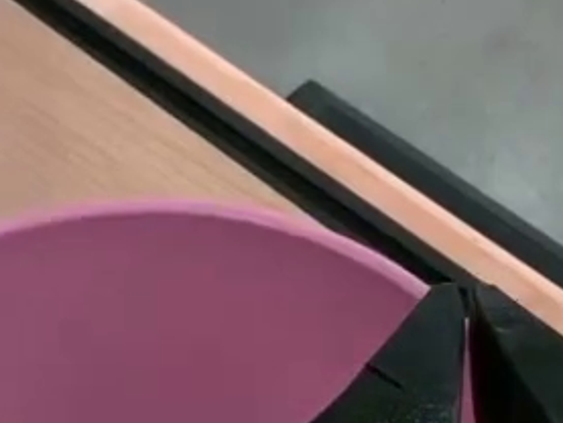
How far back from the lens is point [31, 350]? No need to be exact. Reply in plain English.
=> It's about 128 millimeters away.
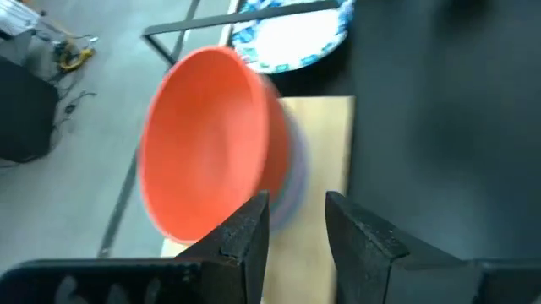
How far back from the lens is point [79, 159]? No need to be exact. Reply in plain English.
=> It's about 1827 millimeters away.
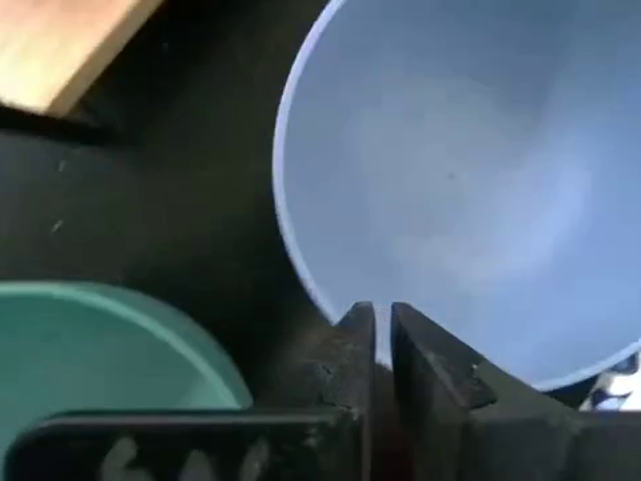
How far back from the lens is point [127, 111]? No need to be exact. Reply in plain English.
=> It's about 199 millimeters away.
